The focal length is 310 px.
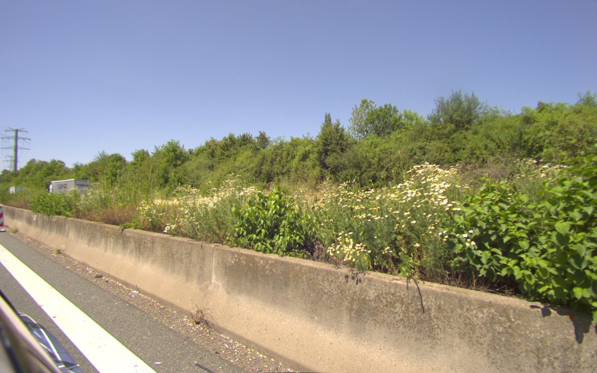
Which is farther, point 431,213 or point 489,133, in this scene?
point 489,133

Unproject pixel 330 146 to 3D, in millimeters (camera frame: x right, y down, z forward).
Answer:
(3836, -3959, 32703)

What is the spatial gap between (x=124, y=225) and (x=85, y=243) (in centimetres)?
182

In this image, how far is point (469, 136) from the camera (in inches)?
1011

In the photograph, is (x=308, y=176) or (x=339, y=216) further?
(x=308, y=176)

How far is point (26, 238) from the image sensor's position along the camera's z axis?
9.98 meters

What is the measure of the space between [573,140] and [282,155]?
26.3 meters

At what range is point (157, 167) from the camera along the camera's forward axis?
53019 mm

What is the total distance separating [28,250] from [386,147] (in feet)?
85.5

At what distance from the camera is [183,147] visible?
61.0 metres

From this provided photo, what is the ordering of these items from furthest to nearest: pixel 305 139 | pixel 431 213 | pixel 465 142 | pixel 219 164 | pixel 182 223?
pixel 219 164
pixel 305 139
pixel 465 142
pixel 182 223
pixel 431 213

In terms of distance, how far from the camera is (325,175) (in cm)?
2863

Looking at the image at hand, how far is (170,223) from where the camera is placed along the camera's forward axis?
5285 mm

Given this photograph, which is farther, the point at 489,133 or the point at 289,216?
the point at 489,133

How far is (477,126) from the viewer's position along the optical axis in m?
25.5

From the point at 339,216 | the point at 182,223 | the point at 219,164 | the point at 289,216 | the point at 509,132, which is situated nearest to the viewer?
the point at 289,216

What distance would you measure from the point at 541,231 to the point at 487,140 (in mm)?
25716

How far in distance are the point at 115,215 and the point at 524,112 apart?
90.9ft

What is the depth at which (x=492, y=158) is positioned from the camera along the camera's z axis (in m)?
23.0

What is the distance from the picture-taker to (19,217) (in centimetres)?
1203

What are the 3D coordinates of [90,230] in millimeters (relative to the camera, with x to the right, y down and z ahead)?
(-4299, 923, 6548)

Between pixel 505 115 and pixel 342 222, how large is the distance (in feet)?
94.3

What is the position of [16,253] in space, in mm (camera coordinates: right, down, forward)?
(-6769, 1614, 7585)
